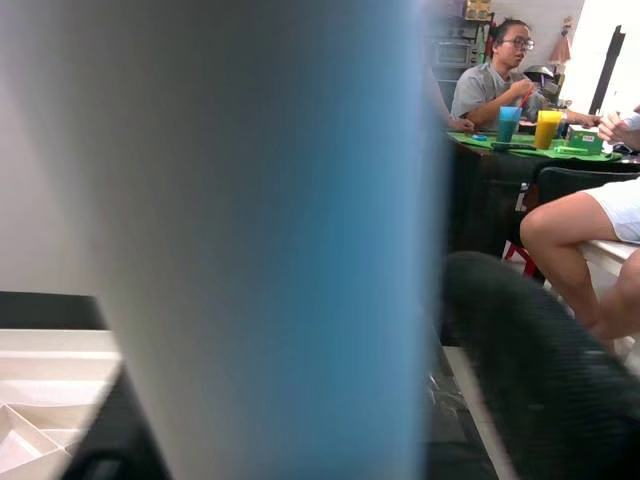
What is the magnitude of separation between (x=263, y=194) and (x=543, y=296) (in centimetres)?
5.8

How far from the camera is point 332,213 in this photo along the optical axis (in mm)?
63

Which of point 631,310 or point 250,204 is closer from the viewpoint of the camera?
point 250,204

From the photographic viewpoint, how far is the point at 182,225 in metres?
0.062

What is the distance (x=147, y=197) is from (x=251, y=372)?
0.033 meters

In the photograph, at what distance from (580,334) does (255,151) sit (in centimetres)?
6.1

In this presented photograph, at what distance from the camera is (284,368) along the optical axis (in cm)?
6.9

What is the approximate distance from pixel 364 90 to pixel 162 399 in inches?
2.47

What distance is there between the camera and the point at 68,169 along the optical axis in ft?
0.204

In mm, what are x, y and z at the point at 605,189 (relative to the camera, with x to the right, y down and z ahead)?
(781, -146, 1096)

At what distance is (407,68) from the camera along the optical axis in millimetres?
61

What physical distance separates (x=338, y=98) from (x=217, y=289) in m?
0.035

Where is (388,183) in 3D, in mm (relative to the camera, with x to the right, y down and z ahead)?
(11, -9, 65)

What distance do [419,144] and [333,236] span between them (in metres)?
0.022

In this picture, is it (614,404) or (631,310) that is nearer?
(614,404)

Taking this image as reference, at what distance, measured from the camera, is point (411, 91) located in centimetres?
6.3

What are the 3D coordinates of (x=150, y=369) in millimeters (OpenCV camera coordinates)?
(-30, 23, 72)

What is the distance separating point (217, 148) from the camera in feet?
0.191

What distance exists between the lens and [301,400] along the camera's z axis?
7.2cm

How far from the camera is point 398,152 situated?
2.52 inches

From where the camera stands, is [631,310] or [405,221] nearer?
[405,221]
